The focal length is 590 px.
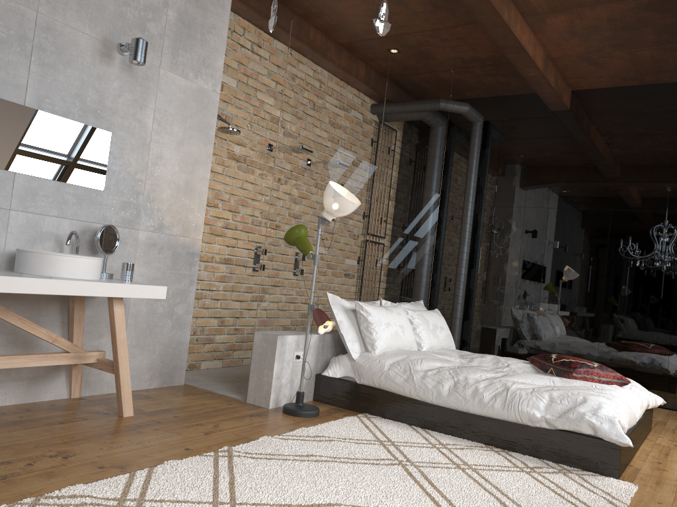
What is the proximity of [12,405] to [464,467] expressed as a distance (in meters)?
2.54

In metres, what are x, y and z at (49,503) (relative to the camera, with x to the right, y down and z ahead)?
(-1.04, 0.90, 2.11)

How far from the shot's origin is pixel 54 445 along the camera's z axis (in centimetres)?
275

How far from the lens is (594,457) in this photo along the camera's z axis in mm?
3293

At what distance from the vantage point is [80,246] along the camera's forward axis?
3.63 metres

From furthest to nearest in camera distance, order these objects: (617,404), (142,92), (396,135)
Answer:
(396,135) → (142,92) → (617,404)

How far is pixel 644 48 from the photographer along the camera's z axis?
5.42m

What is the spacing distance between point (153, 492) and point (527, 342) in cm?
526

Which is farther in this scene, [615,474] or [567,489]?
[615,474]

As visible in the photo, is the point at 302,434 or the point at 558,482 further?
the point at 302,434

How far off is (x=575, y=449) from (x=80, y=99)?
3579 millimetres

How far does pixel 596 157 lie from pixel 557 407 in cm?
393

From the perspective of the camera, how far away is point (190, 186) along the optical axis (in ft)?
14.2

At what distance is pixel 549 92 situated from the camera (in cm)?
621

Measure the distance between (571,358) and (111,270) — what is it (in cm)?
338

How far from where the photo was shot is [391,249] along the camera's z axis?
223 inches

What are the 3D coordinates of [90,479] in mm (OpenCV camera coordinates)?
(-1012, 923, 2391)

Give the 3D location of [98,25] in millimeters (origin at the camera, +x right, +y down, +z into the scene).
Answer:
(-1482, -1413, 3626)

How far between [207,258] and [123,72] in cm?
180

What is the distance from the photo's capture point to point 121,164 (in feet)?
12.6

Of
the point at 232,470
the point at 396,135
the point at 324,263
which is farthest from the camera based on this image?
the point at 396,135

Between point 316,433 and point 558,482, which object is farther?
point 316,433

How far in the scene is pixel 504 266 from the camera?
6.93 metres
